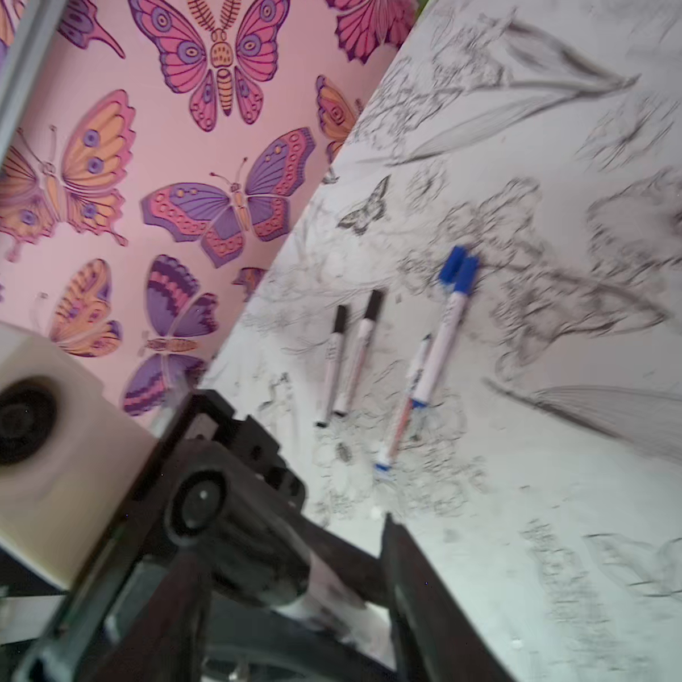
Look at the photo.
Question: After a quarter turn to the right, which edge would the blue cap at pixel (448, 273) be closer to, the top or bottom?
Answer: Bottom.

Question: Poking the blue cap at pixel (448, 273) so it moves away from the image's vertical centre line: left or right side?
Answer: Left.

